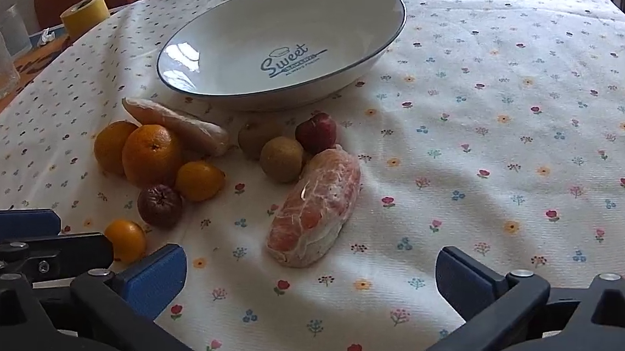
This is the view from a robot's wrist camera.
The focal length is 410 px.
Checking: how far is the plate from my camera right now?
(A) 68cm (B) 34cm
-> B
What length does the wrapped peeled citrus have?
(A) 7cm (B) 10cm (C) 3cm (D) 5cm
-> A
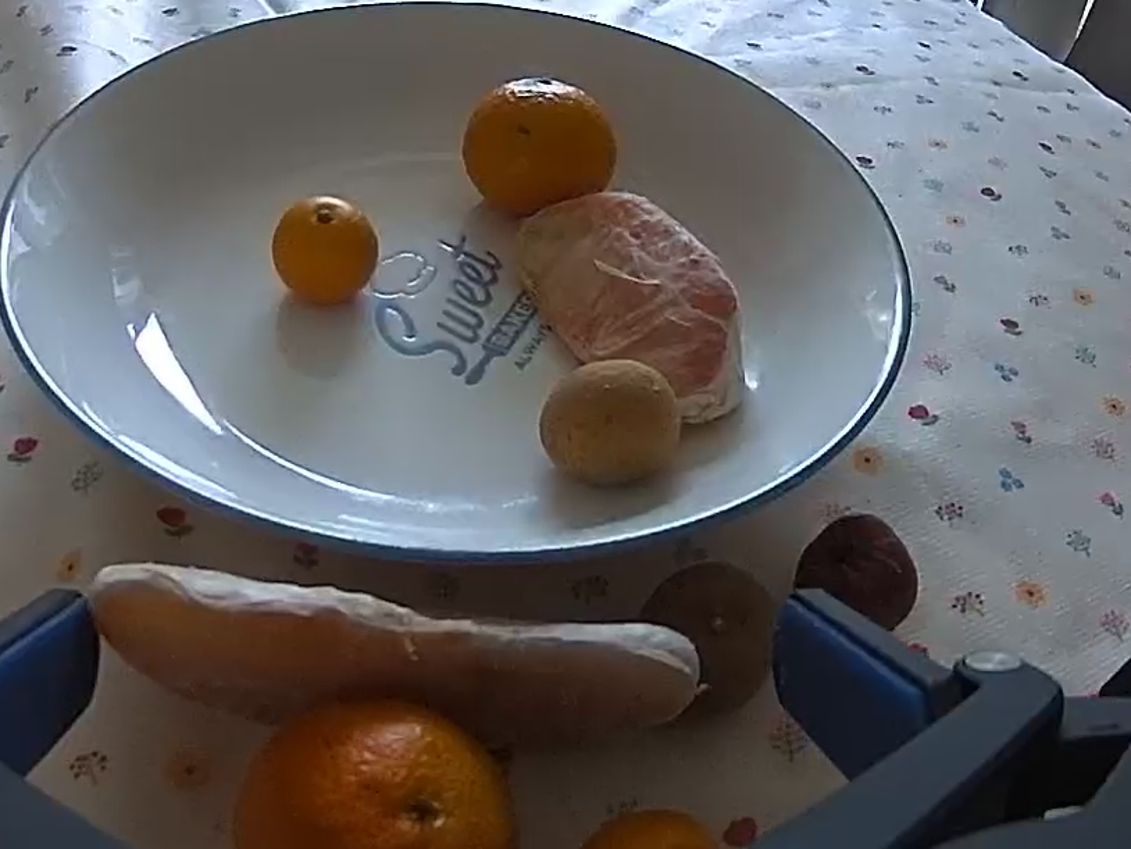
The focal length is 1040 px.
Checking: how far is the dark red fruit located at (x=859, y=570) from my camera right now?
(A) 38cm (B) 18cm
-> B
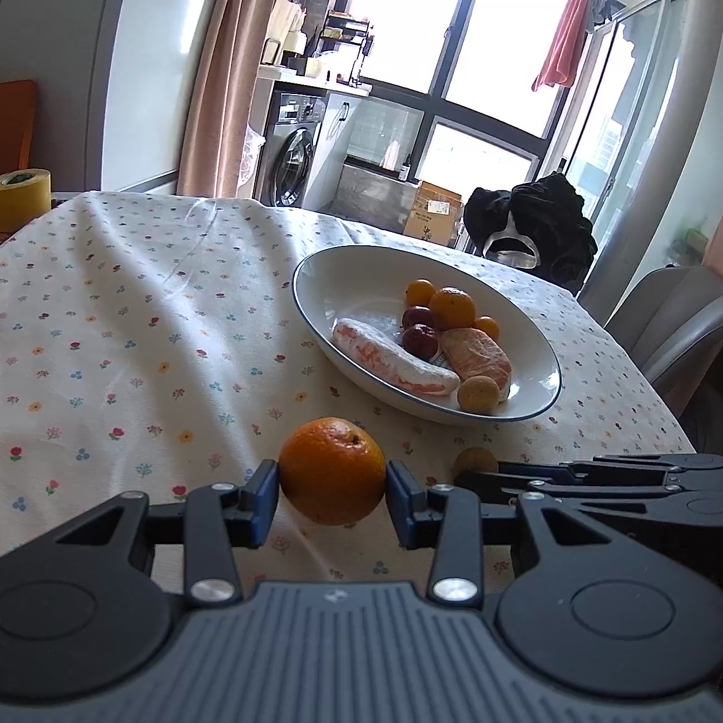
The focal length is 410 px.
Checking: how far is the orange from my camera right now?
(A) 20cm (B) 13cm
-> B
